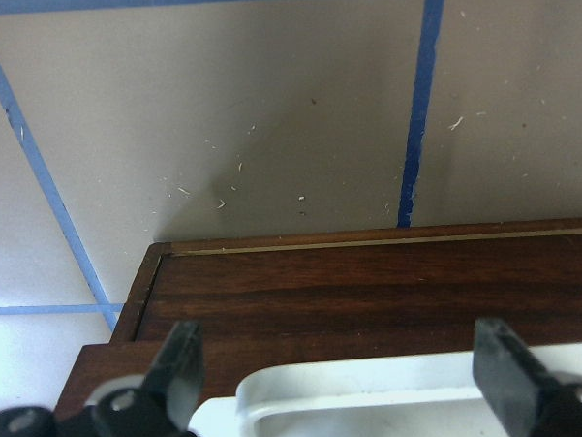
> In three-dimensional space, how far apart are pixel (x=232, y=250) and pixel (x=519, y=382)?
0.225m
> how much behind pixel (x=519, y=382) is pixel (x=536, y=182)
0.178m
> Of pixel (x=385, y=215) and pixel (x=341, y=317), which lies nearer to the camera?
pixel (x=341, y=317)
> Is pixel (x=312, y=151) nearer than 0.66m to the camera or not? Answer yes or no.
yes
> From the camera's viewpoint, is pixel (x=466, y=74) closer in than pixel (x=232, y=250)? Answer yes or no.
yes
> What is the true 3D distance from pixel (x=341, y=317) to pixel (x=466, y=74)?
0.153m
